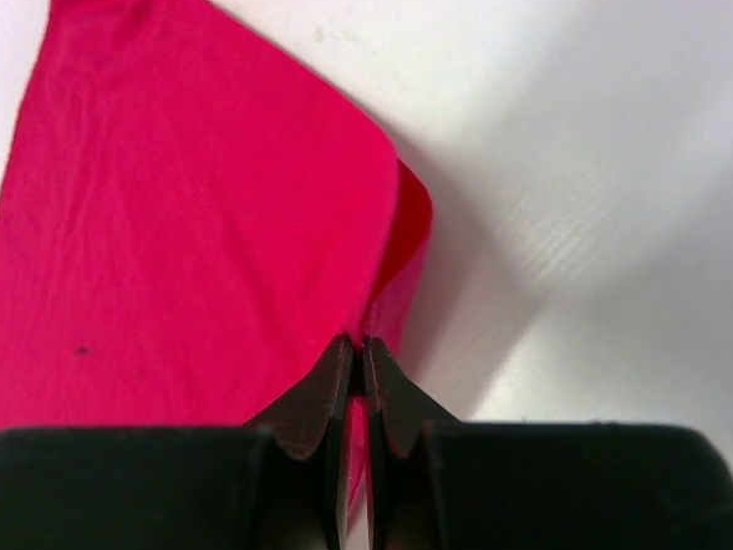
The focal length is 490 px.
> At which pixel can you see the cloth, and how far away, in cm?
(189,229), 30.9 cm
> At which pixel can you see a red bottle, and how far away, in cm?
I can't spot any red bottle.
